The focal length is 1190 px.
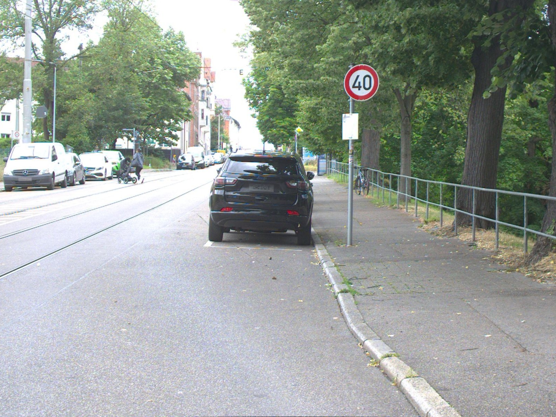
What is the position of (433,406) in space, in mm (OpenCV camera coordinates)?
(920, 1163, 7059)

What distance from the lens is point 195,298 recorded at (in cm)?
1271

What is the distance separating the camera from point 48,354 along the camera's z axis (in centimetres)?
907

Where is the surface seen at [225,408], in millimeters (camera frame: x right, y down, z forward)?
(-323, 1207, 7261)

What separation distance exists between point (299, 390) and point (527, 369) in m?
1.55

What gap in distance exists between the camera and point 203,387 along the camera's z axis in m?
7.91

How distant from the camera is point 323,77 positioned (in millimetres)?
34453

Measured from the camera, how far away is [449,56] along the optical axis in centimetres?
2170

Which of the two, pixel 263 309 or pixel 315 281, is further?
pixel 315 281

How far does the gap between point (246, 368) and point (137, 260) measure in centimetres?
837

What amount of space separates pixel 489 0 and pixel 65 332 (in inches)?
539

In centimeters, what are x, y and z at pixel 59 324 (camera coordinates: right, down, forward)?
(-193, 102, 1053)

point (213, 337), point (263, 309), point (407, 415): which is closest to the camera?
point (407, 415)

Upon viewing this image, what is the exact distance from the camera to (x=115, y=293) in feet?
42.6

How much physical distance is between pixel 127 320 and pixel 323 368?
2.76 meters

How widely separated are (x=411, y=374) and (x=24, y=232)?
15.1 m

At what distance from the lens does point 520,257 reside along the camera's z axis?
16.3 m

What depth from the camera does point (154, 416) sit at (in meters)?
6.98

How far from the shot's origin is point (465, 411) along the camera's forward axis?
6.80m

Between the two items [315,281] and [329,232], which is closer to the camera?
[315,281]

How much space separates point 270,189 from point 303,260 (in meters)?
2.68

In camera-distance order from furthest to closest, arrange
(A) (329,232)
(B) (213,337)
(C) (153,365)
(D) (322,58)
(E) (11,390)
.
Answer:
(D) (322,58) > (A) (329,232) > (B) (213,337) > (C) (153,365) > (E) (11,390)

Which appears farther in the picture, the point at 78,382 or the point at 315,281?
the point at 315,281
